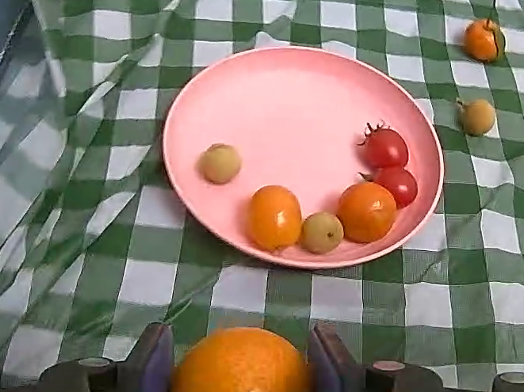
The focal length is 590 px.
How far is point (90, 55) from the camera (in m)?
0.468
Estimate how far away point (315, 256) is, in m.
0.372
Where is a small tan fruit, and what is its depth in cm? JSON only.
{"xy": [217, 164], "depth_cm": 39.3}
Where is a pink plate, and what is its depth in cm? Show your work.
Position in the image: (296, 110)
Edge pixels: (167, 116), (437, 199)
Size in pixels = √((437 - 167)² + (199 - 116)²) = 282 px
Real size ≈ 19.5 cm
Depth = focal length · real size / size in pixels = 590 · 19.5 / 282 = 40.8 cm
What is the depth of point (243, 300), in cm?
35.8
